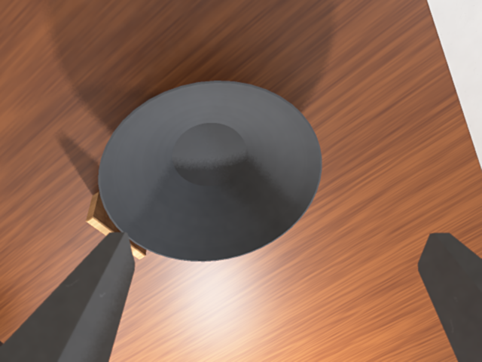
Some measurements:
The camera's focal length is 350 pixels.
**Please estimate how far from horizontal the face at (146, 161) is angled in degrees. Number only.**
38

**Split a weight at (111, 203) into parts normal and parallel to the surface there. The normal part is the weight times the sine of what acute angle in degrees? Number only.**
35

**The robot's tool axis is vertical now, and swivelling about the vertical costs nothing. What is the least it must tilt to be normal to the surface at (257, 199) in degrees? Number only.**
39

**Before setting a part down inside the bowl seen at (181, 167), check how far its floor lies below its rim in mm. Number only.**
43

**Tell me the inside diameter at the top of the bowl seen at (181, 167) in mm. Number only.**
157

